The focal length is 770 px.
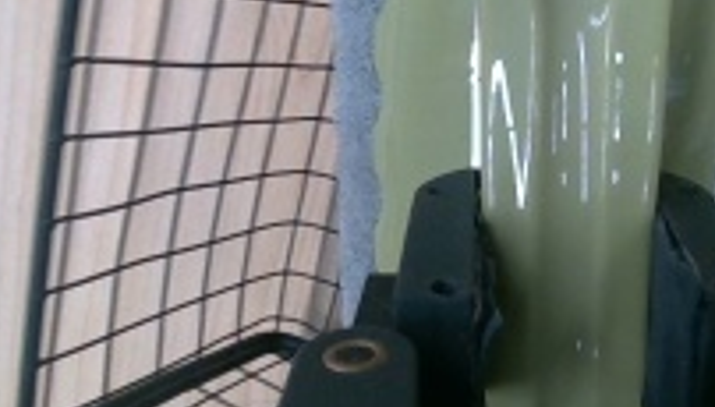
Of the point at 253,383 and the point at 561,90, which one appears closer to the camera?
the point at 561,90

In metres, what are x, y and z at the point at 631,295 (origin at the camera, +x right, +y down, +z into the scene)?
(0.032, 0.011, 0.087)

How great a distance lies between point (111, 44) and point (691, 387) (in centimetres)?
19.7

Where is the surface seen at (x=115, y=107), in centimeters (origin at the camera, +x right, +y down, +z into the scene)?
(-6.8, -2.8, 23.2)

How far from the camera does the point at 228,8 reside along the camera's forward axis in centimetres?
20.5

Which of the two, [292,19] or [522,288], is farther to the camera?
[292,19]

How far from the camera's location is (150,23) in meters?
0.220

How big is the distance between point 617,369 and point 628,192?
21mm

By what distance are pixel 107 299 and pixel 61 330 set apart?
25mm

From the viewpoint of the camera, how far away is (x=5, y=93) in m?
0.260

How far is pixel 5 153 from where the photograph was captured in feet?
0.866

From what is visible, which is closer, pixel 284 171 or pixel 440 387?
pixel 440 387

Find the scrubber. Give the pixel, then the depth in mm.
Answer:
[596, 33], 84 mm

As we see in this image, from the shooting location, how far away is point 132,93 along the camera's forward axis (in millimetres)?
227

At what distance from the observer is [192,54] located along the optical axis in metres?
0.214

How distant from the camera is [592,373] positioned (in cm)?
8.9

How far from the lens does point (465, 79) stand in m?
0.096

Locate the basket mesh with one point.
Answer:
[207, 122]

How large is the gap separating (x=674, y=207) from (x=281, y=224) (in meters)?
0.131
